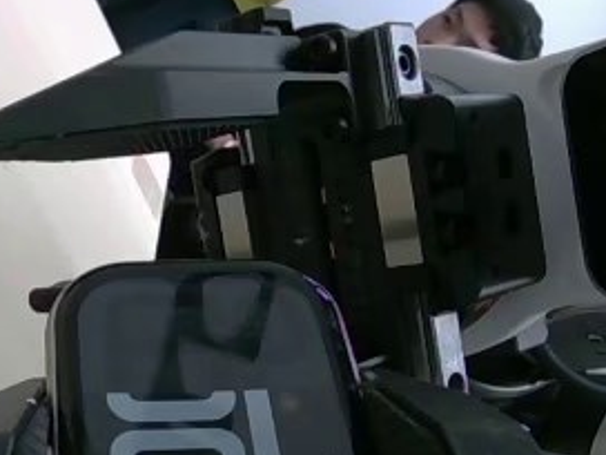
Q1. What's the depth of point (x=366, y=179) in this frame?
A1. The depth is 155 millimeters.

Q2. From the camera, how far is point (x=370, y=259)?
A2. Its depth is about 156 millimeters.

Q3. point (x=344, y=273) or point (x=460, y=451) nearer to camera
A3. Point (x=460, y=451) sits closer.

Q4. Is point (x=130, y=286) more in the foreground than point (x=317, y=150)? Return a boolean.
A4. true

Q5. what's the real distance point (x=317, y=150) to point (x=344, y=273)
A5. It comes to 22 millimeters.

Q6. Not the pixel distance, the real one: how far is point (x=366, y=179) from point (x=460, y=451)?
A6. It's about 82 millimeters.

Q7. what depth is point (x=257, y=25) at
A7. Its depth is about 169 millimeters.

